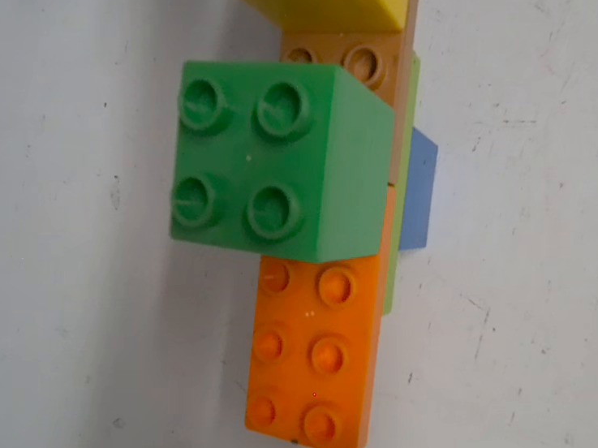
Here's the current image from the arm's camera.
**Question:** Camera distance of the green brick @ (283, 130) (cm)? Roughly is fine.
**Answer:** ~9 centimeters.

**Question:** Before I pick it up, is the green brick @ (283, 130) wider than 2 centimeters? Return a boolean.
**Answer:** True

